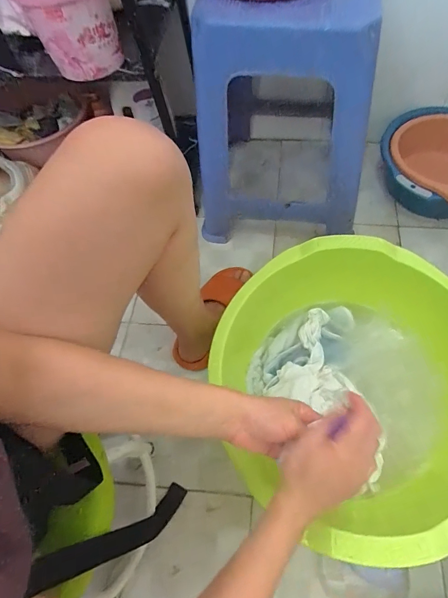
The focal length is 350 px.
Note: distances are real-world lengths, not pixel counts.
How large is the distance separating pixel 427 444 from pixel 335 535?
247mm

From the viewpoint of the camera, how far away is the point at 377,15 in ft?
1.439

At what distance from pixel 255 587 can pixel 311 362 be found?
382 millimetres

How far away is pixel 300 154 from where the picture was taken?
3.131 ft

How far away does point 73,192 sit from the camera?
0.330m

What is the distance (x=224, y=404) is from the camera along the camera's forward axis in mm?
379

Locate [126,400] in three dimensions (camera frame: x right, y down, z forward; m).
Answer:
(-0.091, 0.098, 0.358)

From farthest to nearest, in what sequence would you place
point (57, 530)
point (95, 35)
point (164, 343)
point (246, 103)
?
point (246, 103)
point (164, 343)
point (95, 35)
point (57, 530)

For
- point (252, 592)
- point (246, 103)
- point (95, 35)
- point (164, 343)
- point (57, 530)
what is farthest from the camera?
point (246, 103)

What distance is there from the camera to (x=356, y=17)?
44.4cm

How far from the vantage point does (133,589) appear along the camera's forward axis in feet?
1.856

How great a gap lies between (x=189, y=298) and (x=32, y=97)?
29.55 inches

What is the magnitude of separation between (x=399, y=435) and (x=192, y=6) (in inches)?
30.48

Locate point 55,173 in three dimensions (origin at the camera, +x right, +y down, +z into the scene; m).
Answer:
(-0.150, -0.115, 0.333)

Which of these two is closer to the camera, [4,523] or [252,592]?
[4,523]

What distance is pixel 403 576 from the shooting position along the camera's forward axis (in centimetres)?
52.0

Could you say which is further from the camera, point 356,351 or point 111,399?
point 356,351

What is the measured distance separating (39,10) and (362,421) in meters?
0.686

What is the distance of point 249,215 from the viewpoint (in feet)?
2.662

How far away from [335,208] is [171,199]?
18.53 inches

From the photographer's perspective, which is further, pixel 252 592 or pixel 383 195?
pixel 383 195

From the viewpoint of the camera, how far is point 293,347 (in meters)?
0.665

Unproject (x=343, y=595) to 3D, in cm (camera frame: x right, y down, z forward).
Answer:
(18.2, 44.0, 52.3)
